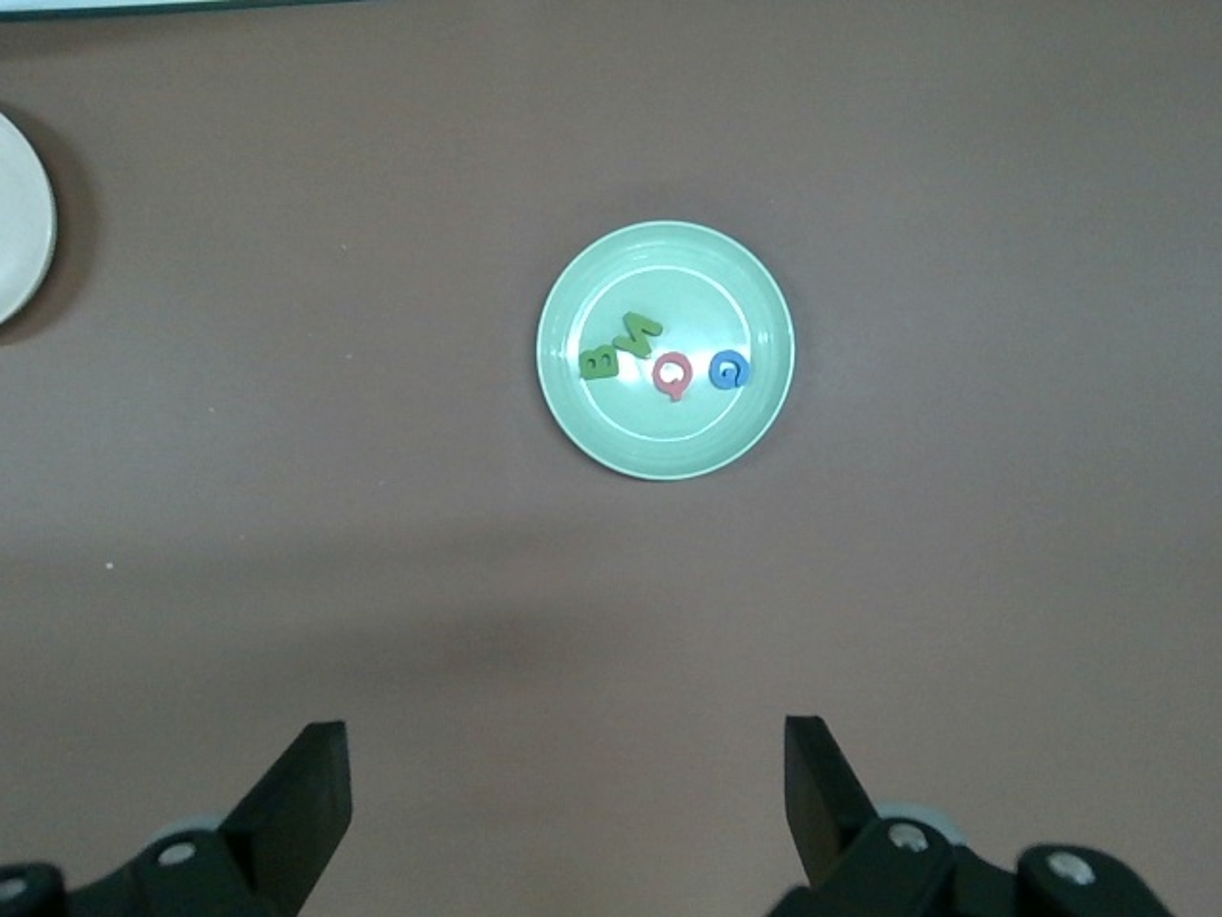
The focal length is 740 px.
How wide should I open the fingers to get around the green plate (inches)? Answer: about 7.9 inches
